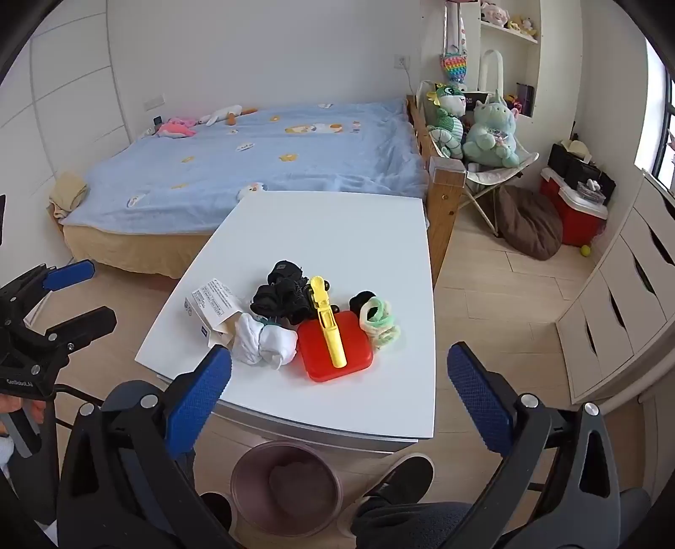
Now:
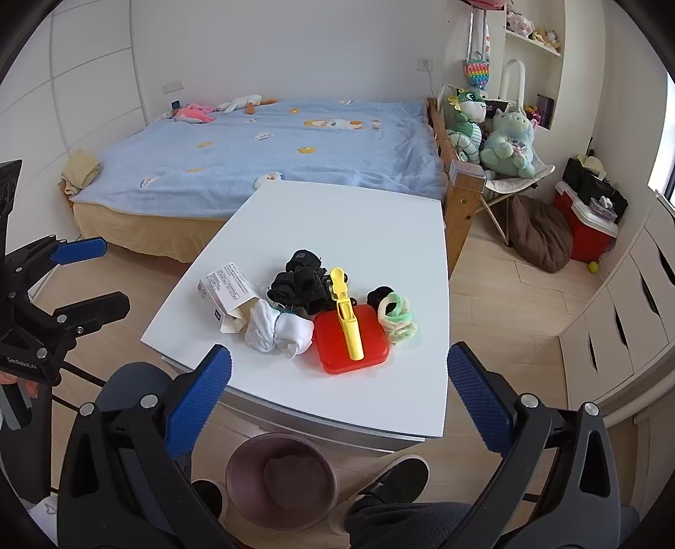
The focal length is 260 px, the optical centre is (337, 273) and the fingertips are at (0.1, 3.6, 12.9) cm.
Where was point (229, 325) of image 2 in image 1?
[216, 340]
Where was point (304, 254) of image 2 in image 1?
[285, 265]
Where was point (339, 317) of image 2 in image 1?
[320, 326]
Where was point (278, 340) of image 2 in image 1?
[263, 352]
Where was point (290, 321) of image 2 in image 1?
[274, 332]
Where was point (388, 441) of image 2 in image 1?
[384, 443]
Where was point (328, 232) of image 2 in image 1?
[309, 238]
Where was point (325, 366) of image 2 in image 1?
[311, 375]
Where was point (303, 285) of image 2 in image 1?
[284, 296]
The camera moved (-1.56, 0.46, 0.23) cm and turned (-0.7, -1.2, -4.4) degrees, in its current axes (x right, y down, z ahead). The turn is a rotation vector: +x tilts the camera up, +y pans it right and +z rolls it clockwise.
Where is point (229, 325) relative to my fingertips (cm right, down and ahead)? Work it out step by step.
Match in image 1: (216, 340)
Lens distortion: too large to triangulate
Estimated depth ≈ 24.4 cm
Right of the camera ≈ -10.9 cm
Down from the camera ≈ 5.2 cm
From the fingertips = (right, down, depth) - fingertips = (-10.9, 5.2, 24.4) - (0.1, 3.6, 12.9) = (-11.0, 1.6, 11.5) cm
Between the fingers? no
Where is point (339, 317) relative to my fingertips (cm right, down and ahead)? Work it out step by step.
Match in image 1: (320, 326)
Lens distortion: small
With the camera's turn undone = (320, 326) rotated by (0.7, 1.2, 4.4) degrees = (322, 321)
Shift in x = 322 - 339 = -17 px
Pixels from centre = 322 - 337 = -15 px
Depth = (focal length · move right - pixels from centre · move ahead) / shift = (260 · (-1.56) - (-15) · 0.23) / (-17) = (-405.6 - (-3.45)) / (-17) = -402.15 / (-17) = 23.7 cm
Right of the camera = (x - centre x) · depth / focal length = (339 - 337) · 23.7 / 260 = 0.2 cm
Down from the camera = (y - centre y) · depth / focal length = (317 - 273) · 23.7 / 260 = 4.0 cm
From the fingertips = (right, down, depth) - fingertips = (0.2, 4.0, 23.7) - (0.1, 3.6, 12.9) = (0.1, 0.4, 10.8) cm
Between the fingers? no
